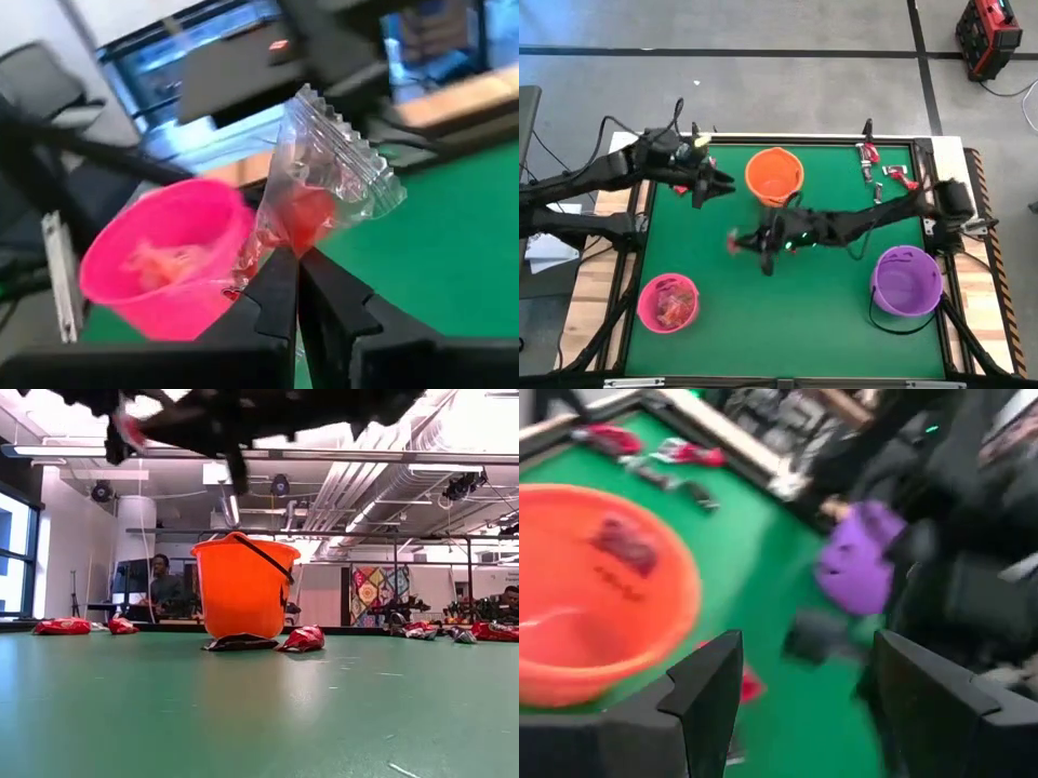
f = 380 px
1. Along the viewing direction, how far away is the point at (383, 12)?
67.9 cm
2. Of the two, the pink bucket at (167, 270) and the point at (406, 128), which is closest to the camera?
the pink bucket at (167, 270)
3. Between the point at (300, 20) and the pink bucket at (167, 270), what's the distance?
28.0 cm
4. How much farther from the camera is the point at (165, 23) than the point at (284, 332)?
274.7 cm
5. Nearer to camera: the point at (195, 365), or the point at (300, 20)?
the point at (195, 365)
6. How far does the camera sit from the point at (141, 128)?
332.4 cm
7. distance from the point at (141, 128) to the point at (165, 23)?
92.0 cm
